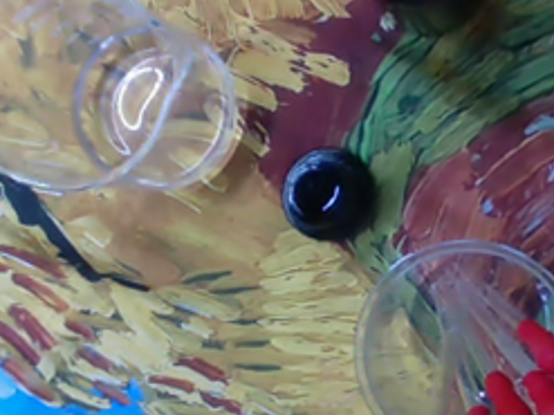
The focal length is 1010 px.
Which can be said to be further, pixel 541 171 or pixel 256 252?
pixel 256 252

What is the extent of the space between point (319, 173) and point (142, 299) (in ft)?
0.365

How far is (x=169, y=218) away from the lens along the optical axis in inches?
20.02

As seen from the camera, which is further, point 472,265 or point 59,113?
point 59,113

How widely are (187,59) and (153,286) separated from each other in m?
0.111

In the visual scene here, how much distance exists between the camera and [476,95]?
0.474 m

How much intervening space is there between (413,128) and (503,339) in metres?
0.109

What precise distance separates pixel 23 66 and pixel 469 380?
0.267 meters

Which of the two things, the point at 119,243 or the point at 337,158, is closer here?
the point at 337,158

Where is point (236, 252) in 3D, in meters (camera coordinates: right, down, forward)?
(-0.019, 0.022, 0.500)

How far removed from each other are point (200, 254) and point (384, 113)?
113mm

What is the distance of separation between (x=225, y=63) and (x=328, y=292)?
12.1 centimetres

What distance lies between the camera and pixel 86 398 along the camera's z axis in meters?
0.517

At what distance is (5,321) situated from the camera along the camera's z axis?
20.75 inches

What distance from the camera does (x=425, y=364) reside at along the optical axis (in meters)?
0.477

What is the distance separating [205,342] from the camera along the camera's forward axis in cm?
50.4

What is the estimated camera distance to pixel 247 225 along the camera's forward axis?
499 mm

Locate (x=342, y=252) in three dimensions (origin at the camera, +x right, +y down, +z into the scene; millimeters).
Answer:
(31, 22, 488)

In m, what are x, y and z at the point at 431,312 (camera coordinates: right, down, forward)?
(0.073, 0.050, 0.476)

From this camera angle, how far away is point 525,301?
0.465 m

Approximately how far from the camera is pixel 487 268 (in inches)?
18.52
